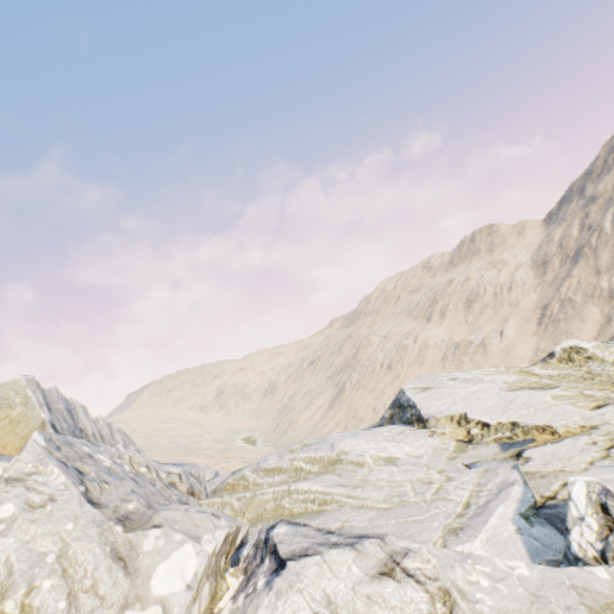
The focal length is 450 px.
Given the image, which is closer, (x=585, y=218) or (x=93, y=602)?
(x=93, y=602)

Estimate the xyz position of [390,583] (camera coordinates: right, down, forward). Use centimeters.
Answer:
(107, 362, 566)

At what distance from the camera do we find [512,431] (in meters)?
13.0

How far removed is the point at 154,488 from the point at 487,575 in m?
6.79

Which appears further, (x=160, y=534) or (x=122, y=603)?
(x=160, y=534)

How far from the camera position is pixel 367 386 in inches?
3077

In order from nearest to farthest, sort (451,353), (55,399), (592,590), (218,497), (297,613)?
(297,613), (592,590), (218,497), (55,399), (451,353)

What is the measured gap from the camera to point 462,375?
17096mm

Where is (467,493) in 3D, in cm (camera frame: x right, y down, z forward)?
(377, 448, 1071)

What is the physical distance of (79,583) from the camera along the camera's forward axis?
18.5 feet

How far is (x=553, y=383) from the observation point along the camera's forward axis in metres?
15.1

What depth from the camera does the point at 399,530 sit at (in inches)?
382

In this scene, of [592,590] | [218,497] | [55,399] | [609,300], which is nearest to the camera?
[592,590]

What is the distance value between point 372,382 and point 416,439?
65.0 m

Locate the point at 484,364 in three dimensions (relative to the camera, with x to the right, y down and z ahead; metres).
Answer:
(23.13, 8.00, 61.33)

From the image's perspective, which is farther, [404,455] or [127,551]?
[404,455]

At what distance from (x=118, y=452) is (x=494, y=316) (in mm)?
70563

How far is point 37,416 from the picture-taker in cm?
1551

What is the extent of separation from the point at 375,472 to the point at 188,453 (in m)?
58.7

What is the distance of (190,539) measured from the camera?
620cm

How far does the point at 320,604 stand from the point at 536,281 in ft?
255

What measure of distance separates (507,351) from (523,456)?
53.4 metres

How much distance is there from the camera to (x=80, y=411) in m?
20.1
